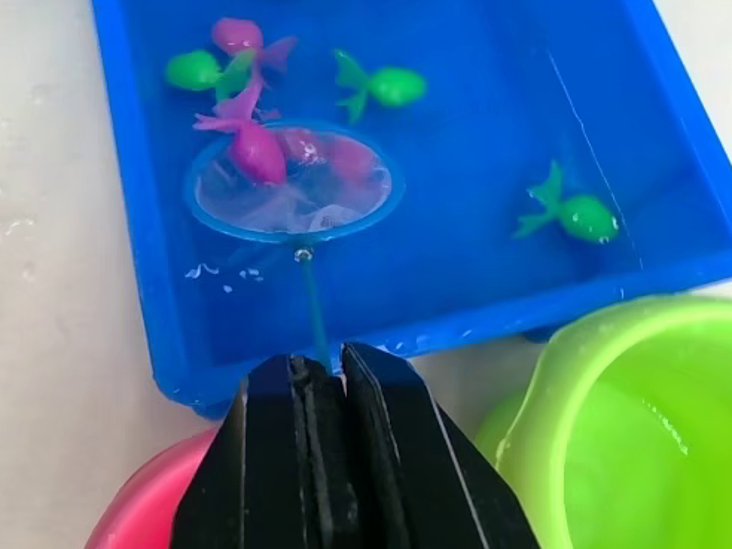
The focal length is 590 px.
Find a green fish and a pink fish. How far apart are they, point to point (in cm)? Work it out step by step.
Green fish: at (395, 88), depth ≈ 24.7 cm
Pink fish: at (235, 36), depth ≈ 25.3 cm
Gap in the image plane ≈ 7.3 cm
Depth gap = 25.3 − 24.7 = 0.6 cm
Total distance = √(gap in the image plane² + depth gap²) = √(7.3² + 0.6²) = 7.3 cm
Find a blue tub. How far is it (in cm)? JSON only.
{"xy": [546, 60], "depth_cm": 26.0}
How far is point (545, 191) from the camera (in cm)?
24.5
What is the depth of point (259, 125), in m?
0.232
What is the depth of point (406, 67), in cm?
26.4
